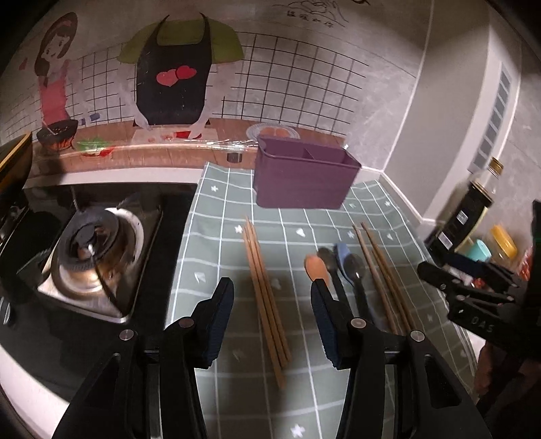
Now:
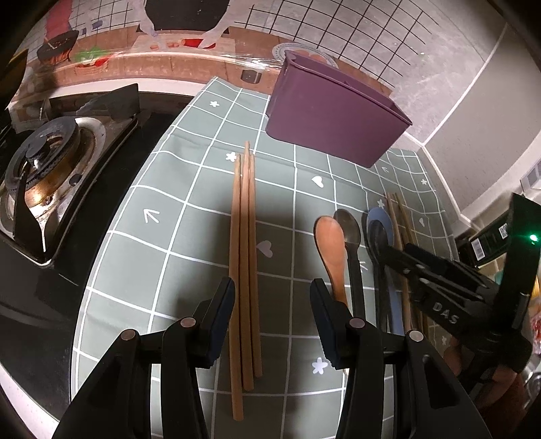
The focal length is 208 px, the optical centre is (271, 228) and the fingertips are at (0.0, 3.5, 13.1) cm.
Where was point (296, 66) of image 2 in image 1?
[268, 155]
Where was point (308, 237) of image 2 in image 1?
[301, 271]
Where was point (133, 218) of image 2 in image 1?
[188, 281]
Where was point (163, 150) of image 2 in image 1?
[192, 233]
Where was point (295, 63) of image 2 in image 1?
[267, 153]
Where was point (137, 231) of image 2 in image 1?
[194, 289]
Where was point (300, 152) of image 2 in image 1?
[284, 213]
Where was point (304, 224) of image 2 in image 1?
[297, 264]
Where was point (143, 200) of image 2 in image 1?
[191, 269]
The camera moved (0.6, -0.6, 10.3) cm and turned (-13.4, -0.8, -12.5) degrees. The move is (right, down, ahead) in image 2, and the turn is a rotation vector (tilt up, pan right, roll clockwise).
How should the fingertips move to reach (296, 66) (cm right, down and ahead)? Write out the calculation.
In image 1: (268, 155)
Lens distortion: too large to triangulate
Depth: about 16.6 cm
Right of the camera: about 2.6 cm
Down from the camera: about -16.8 cm
Offset = (right, down, depth) - fingertips = (2.6, -16.8, 16.6) - (0.0, 3.5, 13.1) = (2.6, -20.3, 3.5) cm
If I closed now, would that point be between the fingertips? no
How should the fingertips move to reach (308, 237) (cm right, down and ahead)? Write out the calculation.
In image 1: (301, 271)
Lens distortion: small
Without the rotation = (301, 271) rotated by (13.4, 0.8, 12.5) degrees = (299, 228)
Disparity in x = 299 - 308 = -9 px, too small to triangulate
Depth: about 19.2 cm
Right of the camera = (x - centre x) * depth / focal length = (308 - 271) * 19.2 / 208 = 3.4 cm
Down from the camera = (y - centre y) * depth / focal length = (237 - 228) * 19.2 / 208 = 0.8 cm
Offset = (right, down, depth) - fingertips = (3.4, 0.8, 19.2) - (0.0, 3.5, 13.1) = (3.4, -2.7, 6.1) cm
If I closed now, would that point be between the fingertips? no
